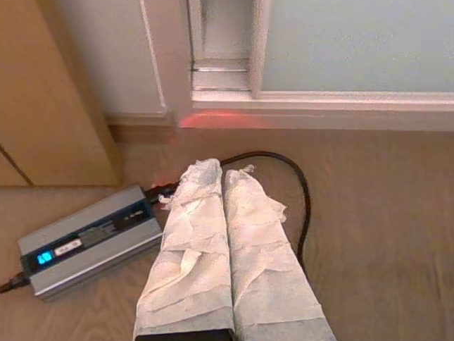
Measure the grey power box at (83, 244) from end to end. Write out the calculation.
Actual span ≈ 21.8 cm
Endpoints: (25, 272), (152, 212)
Span in the image = √((152 - 25)² + (272 - 212)²) = 140 px
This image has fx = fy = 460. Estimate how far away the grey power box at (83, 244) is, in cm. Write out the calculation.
Depth = focal length · actual span / span in the image = 460 · 21.8 / 140 = 71.6 cm
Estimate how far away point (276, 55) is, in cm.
69.4
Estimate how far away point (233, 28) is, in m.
0.751
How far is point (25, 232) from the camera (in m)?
0.797
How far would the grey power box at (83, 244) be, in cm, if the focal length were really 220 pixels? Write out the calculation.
Depth = focal length · actual span / span in the image = 220 · 21.8 / 140 = 34.3 cm
